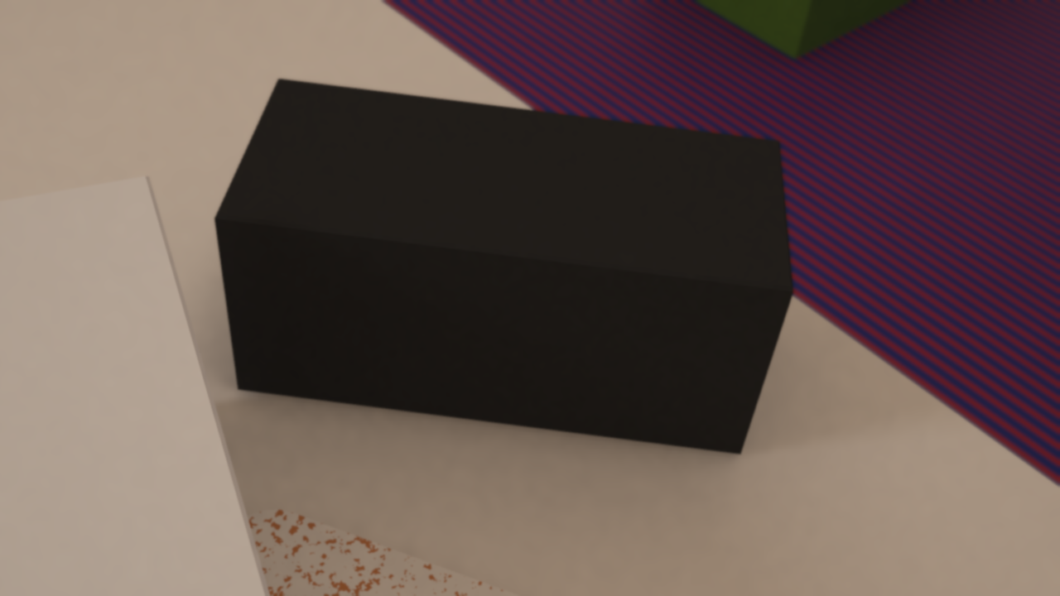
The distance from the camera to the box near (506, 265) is twenty-seven centimetres.
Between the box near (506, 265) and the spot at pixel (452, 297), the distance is two centimetres.
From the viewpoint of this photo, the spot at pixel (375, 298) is twenty-nine centimetres away.
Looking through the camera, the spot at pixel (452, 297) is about twenty-eight centimetres away.
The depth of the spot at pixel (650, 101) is one hundred fifty-eight centimetres.
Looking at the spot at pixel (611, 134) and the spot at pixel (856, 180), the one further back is the spot at pixel (856, 180).
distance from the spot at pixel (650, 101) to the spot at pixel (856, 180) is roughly twenty-nine centimetres
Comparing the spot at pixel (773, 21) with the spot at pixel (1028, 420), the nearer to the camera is the spot at pixel (1028, 420).
